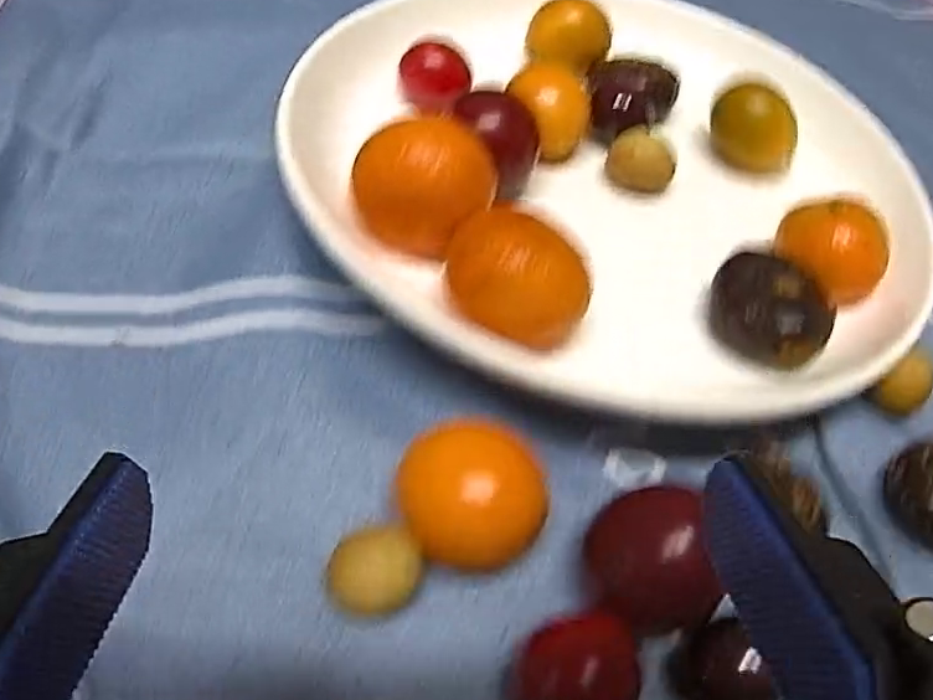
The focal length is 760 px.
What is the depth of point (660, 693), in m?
0.164
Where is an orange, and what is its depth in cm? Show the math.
Location: (470, 489)
Opposite edges: (410, 533), (534, 455)
Size in the image = √((534 − 410)² + (533 − 455)²) = 146 px
Physical size ≈ 3.5 cm
Distance from the camera = focal length × physical size / size in the image = 760 × 3.5 / 146 = 18.2 cm
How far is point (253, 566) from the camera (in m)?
0.183
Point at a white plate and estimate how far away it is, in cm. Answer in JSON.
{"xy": [643, 355], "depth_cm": 23.1}
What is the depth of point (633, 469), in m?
0.211
